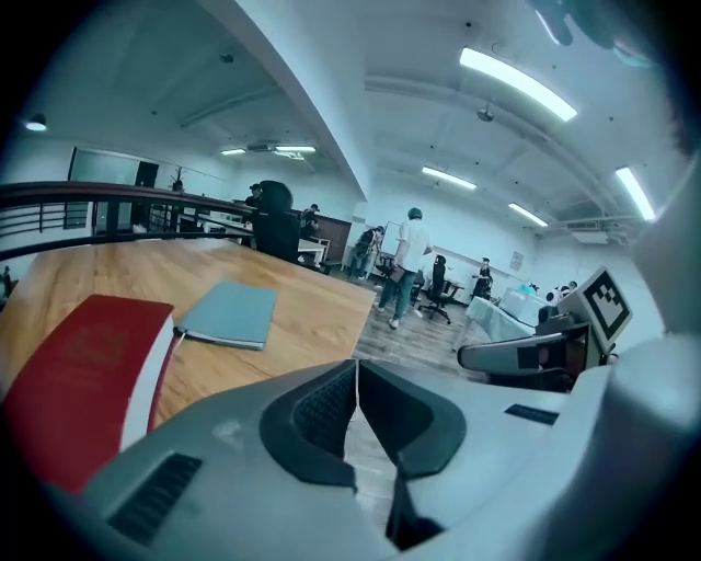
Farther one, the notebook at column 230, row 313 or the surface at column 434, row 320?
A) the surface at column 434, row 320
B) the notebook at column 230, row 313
A) the surface at column 434, row 320
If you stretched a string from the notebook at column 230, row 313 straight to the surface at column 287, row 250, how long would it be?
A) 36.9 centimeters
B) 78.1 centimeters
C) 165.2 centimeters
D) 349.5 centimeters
B) 78.1 centimeters
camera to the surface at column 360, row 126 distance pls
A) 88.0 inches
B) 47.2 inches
A) 88.0 inches
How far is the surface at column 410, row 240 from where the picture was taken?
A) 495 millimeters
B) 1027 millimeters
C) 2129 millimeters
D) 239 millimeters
C) 2129 millimeters
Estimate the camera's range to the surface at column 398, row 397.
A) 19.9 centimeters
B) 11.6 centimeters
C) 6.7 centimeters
C) 6.7 centimeters
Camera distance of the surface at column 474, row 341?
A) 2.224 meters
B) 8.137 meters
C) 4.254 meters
A) 2.224 meters
